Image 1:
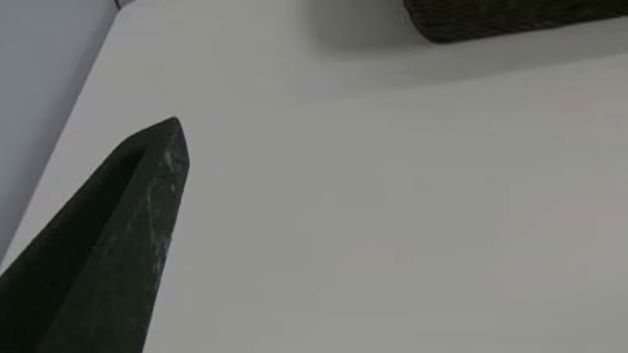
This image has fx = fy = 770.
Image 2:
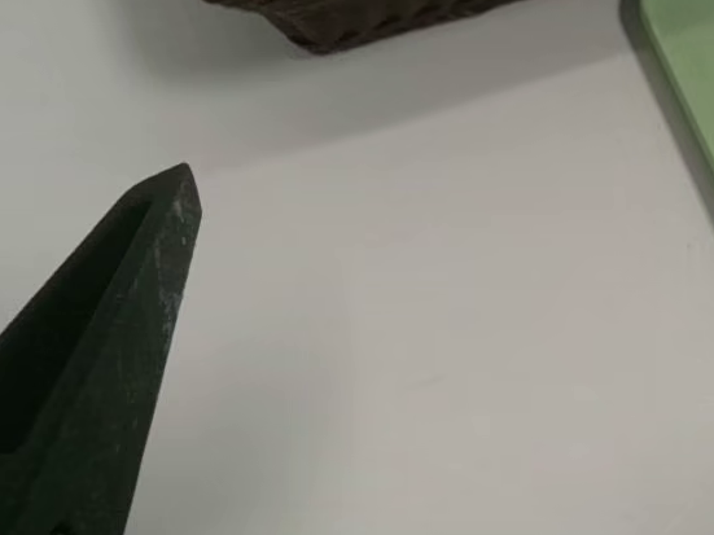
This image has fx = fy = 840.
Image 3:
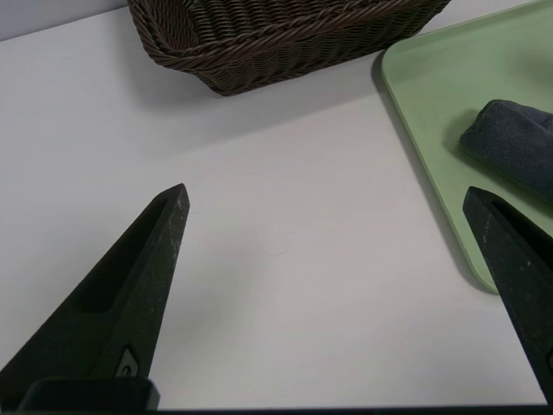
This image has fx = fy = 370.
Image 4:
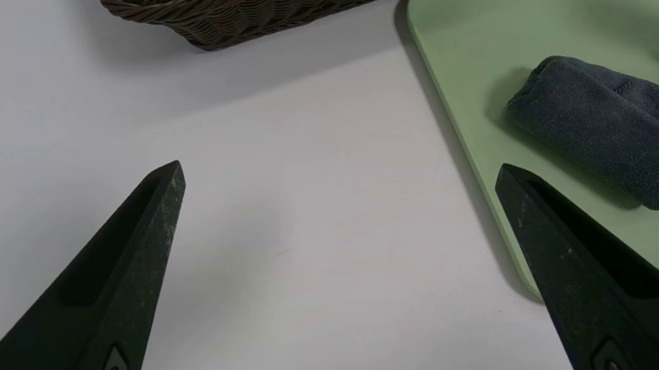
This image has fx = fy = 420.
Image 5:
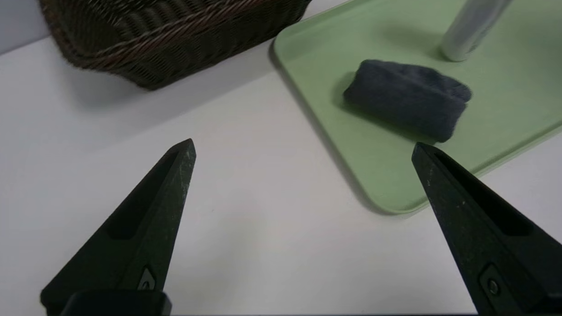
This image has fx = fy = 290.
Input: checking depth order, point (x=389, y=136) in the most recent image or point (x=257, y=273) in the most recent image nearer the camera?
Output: point (x=257, y=273) in the most recent image
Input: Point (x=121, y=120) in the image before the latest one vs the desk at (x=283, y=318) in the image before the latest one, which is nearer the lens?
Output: desk at (x=283, y=318) in the image before the latest one
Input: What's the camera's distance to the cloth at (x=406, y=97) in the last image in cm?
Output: 29.1
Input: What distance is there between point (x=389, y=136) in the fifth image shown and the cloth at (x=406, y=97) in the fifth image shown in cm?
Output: 5.1
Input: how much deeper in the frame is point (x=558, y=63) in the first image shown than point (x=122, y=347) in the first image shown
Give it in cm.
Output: 40.2
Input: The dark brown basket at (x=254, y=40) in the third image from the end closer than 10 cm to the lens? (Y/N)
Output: N
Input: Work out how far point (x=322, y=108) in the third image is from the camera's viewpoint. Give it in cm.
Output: 37.8
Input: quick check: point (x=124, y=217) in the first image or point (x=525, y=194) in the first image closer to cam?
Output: point (x=124, y=217) in the first image
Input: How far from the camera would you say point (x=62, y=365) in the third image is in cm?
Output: 6.5
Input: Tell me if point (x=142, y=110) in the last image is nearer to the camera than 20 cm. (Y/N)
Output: N
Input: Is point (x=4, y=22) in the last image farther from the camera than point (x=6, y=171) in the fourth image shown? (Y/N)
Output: Y
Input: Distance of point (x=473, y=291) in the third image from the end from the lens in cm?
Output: 30.0
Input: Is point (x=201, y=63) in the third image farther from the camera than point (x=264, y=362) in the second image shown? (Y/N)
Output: N
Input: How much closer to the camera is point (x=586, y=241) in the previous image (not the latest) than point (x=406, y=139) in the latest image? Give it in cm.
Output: 22.8
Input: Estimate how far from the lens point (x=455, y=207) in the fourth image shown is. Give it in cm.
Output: 30.5
